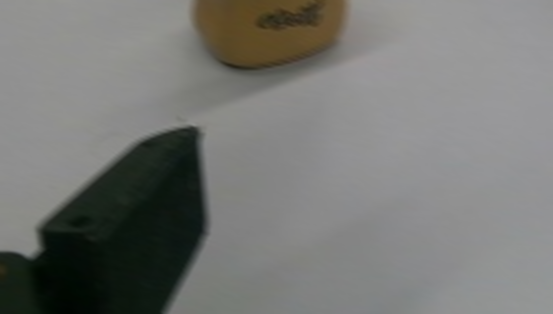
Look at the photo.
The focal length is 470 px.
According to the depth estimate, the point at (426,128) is 22.9 centimetres from the camera.
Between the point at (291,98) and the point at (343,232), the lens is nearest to the point at (343,232).
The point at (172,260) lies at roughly 8.9 centimetres from the camera.
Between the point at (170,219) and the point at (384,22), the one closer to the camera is the point at (170,219).
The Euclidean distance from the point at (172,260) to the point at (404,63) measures 20.6 centimetres.
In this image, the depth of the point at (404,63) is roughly 25.9 centimetres.
